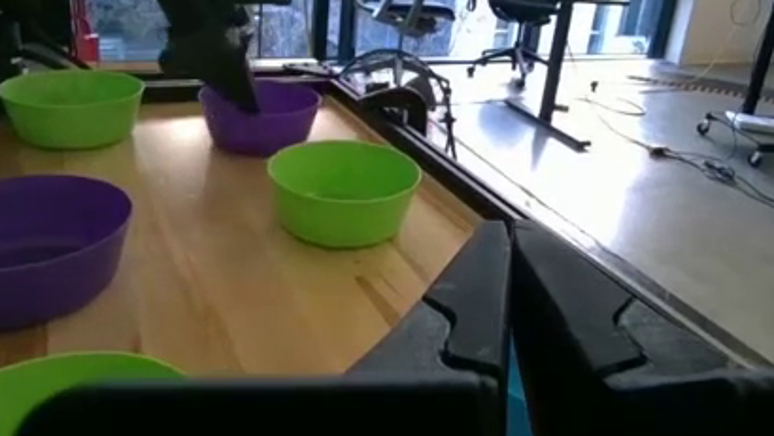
Question: Would the purple mini bowl at (4, 246) be in the half of this photo touching the neighbouring image if the neighbour went on the left?
Answer: Yes.

Question: Should a rope on the purple mini bowl at (4, 246) be pulled leftwards to centre it in the frame?
Answer: No.

